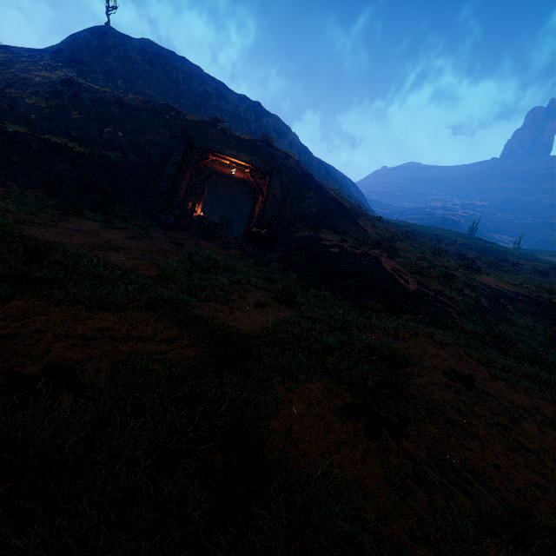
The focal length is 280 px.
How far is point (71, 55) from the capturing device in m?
33.7

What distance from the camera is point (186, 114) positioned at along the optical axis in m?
21.6

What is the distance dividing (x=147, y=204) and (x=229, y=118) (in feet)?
111

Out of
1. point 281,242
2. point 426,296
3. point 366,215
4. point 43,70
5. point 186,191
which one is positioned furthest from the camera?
point 43,70

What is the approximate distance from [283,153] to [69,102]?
1497cm

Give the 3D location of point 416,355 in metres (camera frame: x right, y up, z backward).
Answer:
(2.67, -1.50, -5.35)

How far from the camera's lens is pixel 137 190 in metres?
15.4

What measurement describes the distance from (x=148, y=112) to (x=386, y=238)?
61.2 feet

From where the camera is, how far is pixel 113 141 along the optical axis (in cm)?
1639

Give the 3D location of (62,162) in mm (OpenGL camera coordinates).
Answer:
(-9185, 4898, -11828)

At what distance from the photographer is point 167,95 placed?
35.6 meters

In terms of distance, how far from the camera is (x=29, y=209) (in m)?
8.30

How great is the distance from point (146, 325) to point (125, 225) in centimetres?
961

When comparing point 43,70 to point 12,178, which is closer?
point 12,178

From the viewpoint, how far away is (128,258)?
21.6ft

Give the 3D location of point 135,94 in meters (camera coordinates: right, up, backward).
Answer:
(-16.32, 21.11, -31.94)

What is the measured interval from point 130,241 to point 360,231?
1428 cm

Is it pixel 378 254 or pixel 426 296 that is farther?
pixel 378 254

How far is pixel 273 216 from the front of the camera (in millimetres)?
17938

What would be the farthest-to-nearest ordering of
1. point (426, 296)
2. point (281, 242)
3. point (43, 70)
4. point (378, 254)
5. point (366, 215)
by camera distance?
point (43, 70) > point (366, 215) > point (281, 242) > point (378, 254) > point (426, 296)

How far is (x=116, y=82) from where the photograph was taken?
32.3m

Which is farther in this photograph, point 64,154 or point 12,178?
point 64,154

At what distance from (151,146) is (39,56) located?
2699cm
